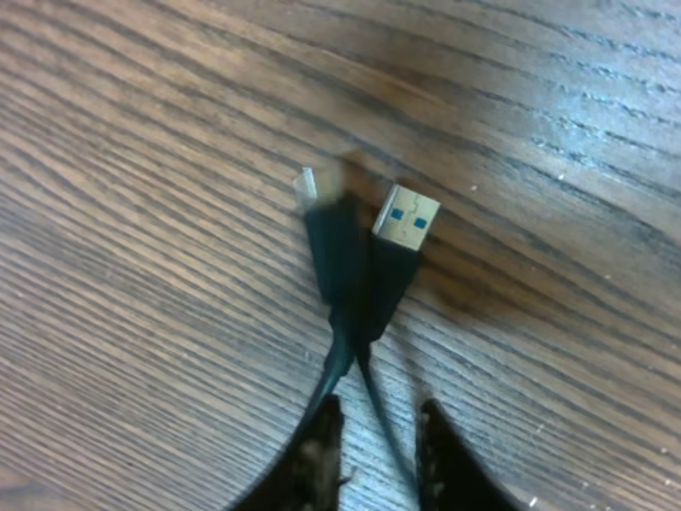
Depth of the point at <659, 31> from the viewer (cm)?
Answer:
8.9
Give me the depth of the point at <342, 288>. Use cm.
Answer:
11.9
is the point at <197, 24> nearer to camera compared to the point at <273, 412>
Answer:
Yep.
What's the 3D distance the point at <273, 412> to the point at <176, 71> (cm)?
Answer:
9.5
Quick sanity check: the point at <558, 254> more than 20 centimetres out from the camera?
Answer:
Nope.
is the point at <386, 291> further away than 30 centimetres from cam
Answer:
Nope.
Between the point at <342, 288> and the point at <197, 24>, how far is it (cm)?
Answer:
7.3
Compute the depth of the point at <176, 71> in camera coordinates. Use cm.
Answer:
11.8
